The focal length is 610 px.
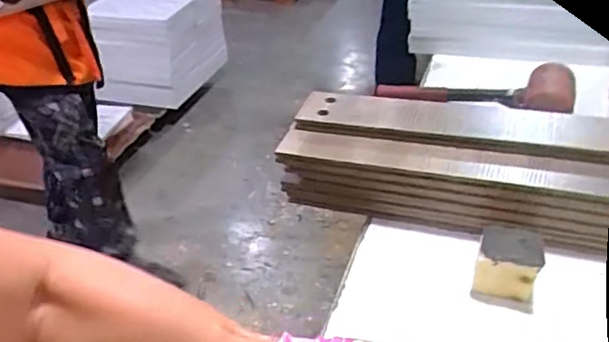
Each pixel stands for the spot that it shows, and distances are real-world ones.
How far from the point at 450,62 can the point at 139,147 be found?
176.1 centimetres

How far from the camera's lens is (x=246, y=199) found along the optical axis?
217.3 cm

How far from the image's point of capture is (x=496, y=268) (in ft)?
1.839

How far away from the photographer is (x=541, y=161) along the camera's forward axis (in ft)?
2.023

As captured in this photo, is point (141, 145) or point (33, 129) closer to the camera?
point (33, 129)

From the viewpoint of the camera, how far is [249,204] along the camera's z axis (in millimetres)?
2167

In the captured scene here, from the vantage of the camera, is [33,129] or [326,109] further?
[33,129]

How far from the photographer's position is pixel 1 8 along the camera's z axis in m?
1.284

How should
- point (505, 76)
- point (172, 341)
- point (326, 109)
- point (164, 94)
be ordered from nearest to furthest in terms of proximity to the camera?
point (172, 341) → point (326, 109) → point (505, 76) → point (164, 94)

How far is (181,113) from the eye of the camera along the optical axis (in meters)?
2.554

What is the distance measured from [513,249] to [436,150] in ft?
0.505

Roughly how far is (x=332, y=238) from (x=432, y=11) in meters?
1.045

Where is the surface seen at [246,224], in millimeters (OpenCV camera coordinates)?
(-192, 180, 2050)

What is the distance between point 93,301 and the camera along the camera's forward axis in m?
0.364

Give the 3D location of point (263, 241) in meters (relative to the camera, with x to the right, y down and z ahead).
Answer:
(-0.134, 0.229, 2.003)

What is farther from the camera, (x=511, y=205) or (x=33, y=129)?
(x=33, y=129)

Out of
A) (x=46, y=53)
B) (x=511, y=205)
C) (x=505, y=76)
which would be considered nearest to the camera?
(x=511, y=205)

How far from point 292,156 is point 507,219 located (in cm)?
23.6

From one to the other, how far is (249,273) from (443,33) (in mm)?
1080

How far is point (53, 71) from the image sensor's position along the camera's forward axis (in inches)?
57.79

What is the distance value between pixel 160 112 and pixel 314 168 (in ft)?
6.227

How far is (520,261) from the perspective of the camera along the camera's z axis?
544 mm

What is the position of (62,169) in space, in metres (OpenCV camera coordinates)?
(-0.630, -0.004, 1.603)
